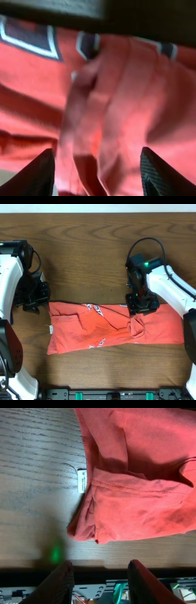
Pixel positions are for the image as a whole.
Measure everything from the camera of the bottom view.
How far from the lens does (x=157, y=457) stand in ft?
0.594

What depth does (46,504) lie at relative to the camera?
0.727ft

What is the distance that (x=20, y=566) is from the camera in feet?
1.014

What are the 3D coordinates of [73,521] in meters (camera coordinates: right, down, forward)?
(-0.034, 0.021, 0.244)

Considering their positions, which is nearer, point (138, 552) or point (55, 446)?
point (55, 446)

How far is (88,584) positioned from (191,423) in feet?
0.988

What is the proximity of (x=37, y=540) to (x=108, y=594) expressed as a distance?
0.690ft

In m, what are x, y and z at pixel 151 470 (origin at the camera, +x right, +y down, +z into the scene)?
(0.057, -0.038, 0.187)

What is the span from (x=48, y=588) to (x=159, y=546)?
0.958 ft

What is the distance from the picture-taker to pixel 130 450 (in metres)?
0.175

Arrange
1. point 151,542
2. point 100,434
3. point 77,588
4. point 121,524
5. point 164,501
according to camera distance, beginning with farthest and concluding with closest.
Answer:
1. point 77,588
2. point 151,542
3. point 121,524
4. point 164,501
5. point 100,434

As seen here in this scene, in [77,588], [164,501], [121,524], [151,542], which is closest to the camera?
[164,501]

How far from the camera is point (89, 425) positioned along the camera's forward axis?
0.516 ft

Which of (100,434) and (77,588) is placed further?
(77,588)

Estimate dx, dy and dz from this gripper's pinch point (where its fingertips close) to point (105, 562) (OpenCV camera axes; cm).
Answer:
(1.3, 7.3, 24.0)

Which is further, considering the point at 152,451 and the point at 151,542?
the point at 151,542

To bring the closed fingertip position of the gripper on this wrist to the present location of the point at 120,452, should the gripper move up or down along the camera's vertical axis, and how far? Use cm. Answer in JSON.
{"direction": "up", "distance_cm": 8.4}

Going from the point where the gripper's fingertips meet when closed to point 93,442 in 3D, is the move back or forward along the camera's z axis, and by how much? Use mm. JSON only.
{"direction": "forward", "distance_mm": 72}

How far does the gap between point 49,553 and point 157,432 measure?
0.238m

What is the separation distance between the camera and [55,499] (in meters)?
0.218

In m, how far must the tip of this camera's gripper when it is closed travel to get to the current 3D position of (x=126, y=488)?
0.094

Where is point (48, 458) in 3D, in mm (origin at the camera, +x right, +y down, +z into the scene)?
(-51, -48, 181)

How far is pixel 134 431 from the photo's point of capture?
0.538 feet

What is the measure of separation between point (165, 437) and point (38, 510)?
168mm

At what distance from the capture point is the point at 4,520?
0.231 m

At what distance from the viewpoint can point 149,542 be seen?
0.307 m

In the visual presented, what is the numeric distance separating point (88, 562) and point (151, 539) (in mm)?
122
